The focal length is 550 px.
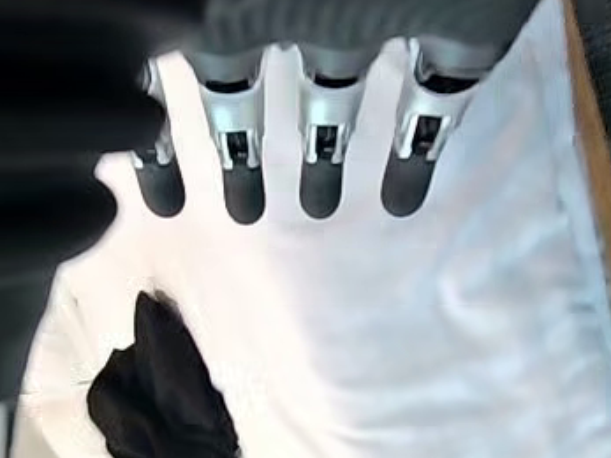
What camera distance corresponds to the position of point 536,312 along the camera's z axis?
0.438m

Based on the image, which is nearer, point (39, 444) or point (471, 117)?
point (471, 117)

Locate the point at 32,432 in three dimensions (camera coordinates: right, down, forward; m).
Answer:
(-0.798, 0.592, 1.492)

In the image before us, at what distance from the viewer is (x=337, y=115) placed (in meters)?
0.154

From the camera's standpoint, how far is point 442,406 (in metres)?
0.407

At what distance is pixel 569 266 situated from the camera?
45.7 centimetres

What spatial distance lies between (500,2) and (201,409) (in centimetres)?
54.8

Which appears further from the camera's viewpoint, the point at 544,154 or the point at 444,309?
the point at 544,154

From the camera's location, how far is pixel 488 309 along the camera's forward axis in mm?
421

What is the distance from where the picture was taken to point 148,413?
584mm

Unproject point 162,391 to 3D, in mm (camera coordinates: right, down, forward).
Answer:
(-155, 177, 576)

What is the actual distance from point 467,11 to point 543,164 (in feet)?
1.249

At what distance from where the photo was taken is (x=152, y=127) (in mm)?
69

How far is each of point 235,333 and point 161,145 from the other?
1.088ft

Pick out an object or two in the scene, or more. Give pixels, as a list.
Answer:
- black garment (164, 406)

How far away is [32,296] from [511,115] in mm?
420

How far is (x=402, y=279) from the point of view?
0.396 m

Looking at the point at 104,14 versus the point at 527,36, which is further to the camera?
the point at 527,36
